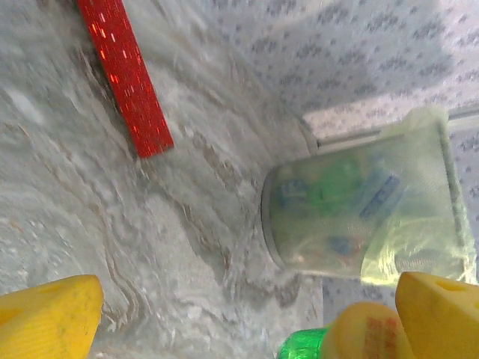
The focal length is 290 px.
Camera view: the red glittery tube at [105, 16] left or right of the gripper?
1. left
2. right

1

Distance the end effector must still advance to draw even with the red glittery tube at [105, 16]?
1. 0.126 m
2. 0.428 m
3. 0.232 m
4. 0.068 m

3

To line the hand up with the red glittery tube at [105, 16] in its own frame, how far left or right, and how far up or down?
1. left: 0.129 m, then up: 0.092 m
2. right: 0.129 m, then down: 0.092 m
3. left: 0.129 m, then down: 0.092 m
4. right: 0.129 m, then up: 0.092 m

1

